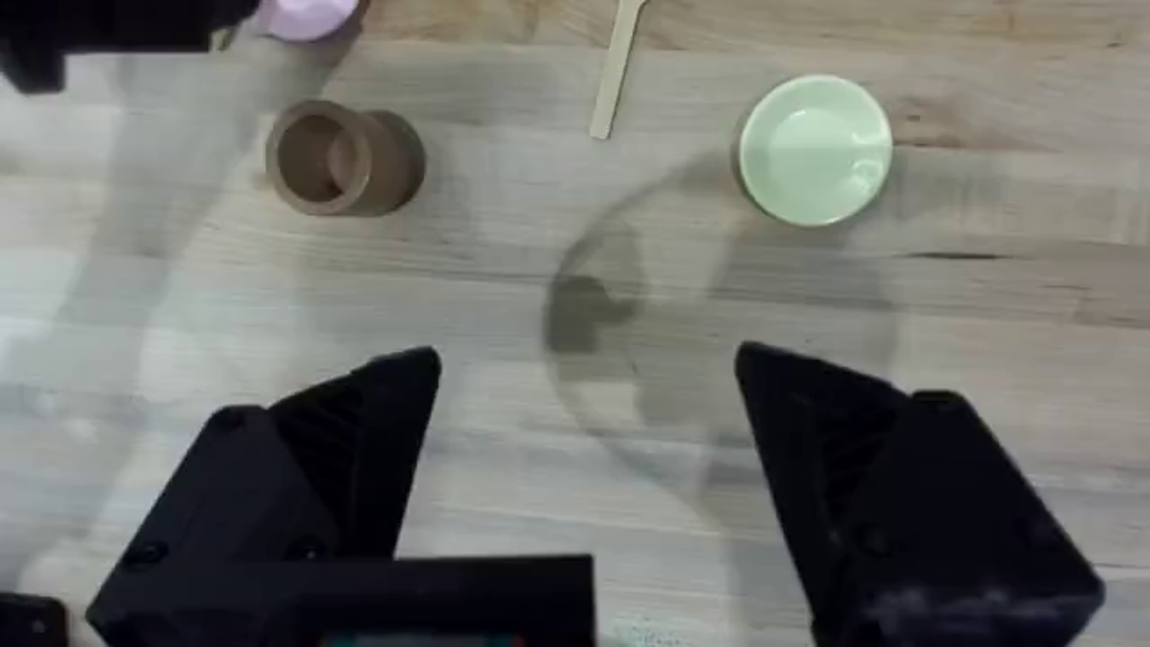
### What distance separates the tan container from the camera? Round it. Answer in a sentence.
The tan container sits about 0.38 m away.

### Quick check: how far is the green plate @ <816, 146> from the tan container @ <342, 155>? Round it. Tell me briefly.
Approximately 0.27 m.

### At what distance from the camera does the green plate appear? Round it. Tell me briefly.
Approximately 0.36 m.

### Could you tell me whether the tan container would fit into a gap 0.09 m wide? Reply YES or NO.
YES

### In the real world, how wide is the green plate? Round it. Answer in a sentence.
It's about 0.08 m across.

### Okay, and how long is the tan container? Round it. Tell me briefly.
0.08 m end to end.

